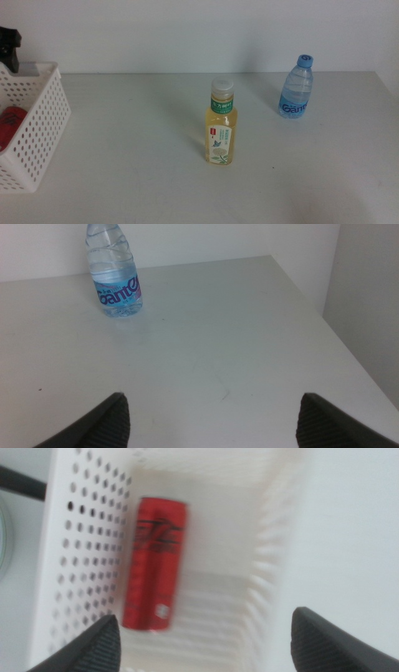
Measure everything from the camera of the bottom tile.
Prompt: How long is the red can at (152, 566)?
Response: 12.6 cm

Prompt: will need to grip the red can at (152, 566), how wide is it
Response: 4.6 cm

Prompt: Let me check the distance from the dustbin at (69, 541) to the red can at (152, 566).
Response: 7.5 cm

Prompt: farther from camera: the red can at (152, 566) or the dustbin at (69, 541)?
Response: the red can

